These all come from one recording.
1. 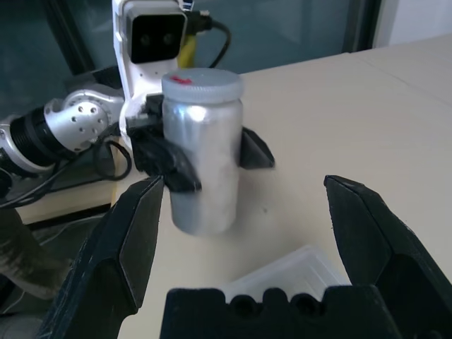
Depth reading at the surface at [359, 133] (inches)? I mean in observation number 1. 17.3 inches
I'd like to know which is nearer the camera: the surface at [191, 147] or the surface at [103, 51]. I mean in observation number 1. the surface at [191, 147]
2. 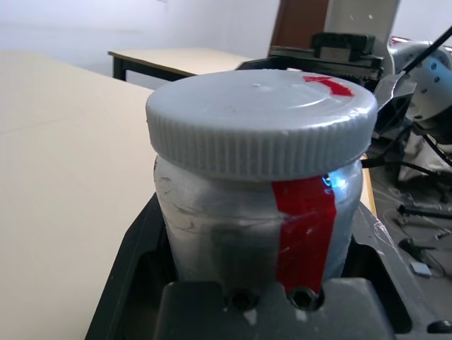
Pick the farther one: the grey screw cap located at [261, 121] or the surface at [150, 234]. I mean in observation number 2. the surface at [150, 234]
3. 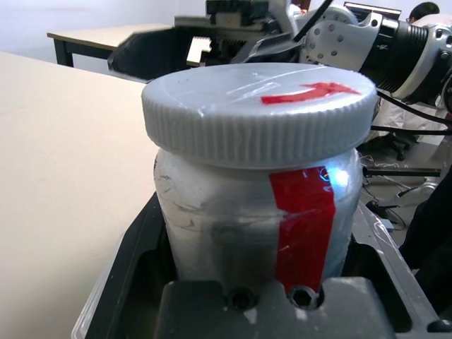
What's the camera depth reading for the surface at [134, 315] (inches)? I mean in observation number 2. 2.8 inches
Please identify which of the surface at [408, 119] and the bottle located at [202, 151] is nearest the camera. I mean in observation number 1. the bottle located at [202, 151]
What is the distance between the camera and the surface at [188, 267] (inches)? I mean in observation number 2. 3.1 inches
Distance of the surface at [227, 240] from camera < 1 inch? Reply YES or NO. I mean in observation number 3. NO
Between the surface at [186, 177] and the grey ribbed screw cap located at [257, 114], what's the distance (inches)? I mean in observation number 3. 1.0 inches
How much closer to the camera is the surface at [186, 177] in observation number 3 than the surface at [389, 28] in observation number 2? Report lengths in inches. 5.5 inches
